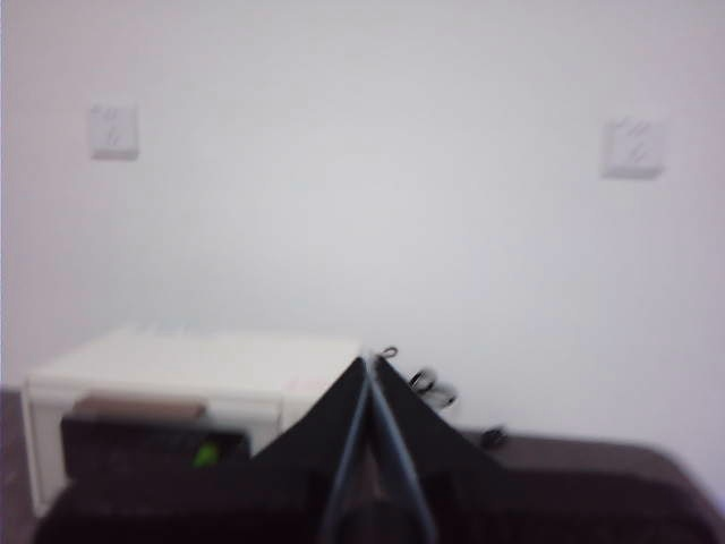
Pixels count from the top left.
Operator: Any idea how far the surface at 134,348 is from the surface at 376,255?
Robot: 406 millimeters
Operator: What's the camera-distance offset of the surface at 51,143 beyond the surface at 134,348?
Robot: 229 millimeters
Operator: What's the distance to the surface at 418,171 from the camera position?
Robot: 862 millimeters
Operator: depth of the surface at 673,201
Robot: 836 millimeters
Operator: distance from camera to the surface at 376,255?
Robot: 888 millimeters
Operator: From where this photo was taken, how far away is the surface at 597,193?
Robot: 844 millimeters
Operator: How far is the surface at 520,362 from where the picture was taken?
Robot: 893 millimeters
